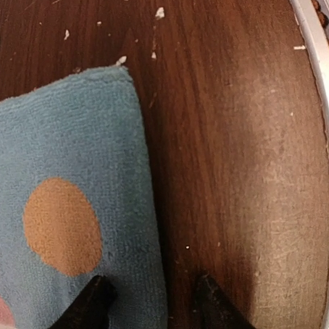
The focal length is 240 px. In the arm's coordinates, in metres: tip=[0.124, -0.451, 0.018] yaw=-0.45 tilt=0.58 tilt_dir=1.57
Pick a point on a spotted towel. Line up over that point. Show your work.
Spotted towel: at (34, 198)
Going straight down, the gripper lands at: (151, 289)
Error right in the picture ≈ -0.052 m
Error up in the picture ≈ 0.036 m
Picture right, in the arm's axes = (cos(yaw), sin(yaw)) = (cos(-0.45), sin(-0.45)) = (0.900, -0.435)
Picture up, in the arm's axes = (-sin(yaw), cos(yaw)) = (0.435, 0.900)
Move = error right * picture right + error up * picture up = -0.052 * (0.900, -0.435) + 0.036 * (0.435, 0.900) = (-0.031, 0.055) m
New position = tip + move = (0.124, -0.451) + (-0.031, 0.055) = (0.093, -0.396) m
Distance to move = sqrt((-0.031)^2 + 0.055^2) = 0.063 m
Lined up before moving (within 0.02 m)? 0.063 >= 0.02, so no
